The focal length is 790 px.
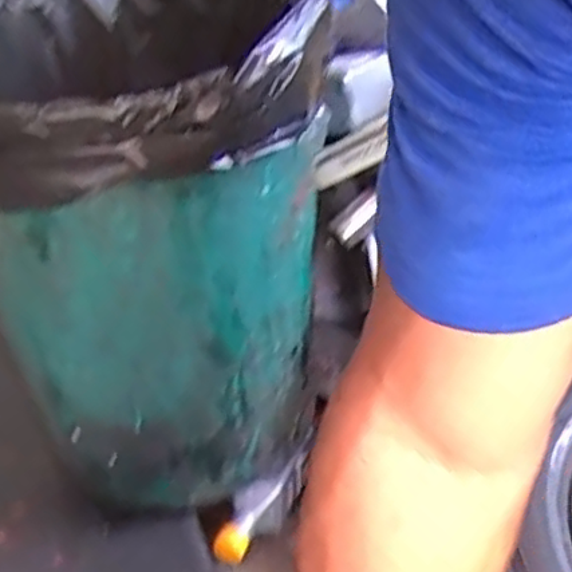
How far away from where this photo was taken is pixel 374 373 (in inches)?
13.43

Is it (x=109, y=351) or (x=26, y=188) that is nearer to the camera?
(x=26, y=188)

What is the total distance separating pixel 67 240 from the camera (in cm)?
72.9

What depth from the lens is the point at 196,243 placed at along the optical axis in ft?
2.447

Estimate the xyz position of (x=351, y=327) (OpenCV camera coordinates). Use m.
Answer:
(0.102, 0.066, 1.233)

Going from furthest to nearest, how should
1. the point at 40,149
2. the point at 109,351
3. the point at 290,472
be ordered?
the point at 290,472 > the point at 109,351 > the point at 40,149

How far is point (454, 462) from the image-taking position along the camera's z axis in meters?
0.332

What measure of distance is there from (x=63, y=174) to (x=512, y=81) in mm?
510

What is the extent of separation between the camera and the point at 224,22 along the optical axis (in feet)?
3.121

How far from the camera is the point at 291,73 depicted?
0.693 metres

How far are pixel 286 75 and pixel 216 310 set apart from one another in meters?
0.240

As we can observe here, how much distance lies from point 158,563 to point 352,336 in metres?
0.475

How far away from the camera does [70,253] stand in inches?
29.13

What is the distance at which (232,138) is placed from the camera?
679mm

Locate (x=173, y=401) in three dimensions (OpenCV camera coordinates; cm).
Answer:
(-12.3, 12.6, 85.4)

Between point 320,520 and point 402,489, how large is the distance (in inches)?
1.81

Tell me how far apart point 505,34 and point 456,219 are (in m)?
0.069

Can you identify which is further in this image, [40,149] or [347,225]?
[347,225]

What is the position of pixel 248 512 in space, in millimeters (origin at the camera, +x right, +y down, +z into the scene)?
(-49, 292, 999)

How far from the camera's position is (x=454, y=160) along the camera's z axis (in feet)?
0.957

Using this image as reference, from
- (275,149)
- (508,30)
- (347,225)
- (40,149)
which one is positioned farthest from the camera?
(347,225)

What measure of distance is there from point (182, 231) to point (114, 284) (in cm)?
9.5
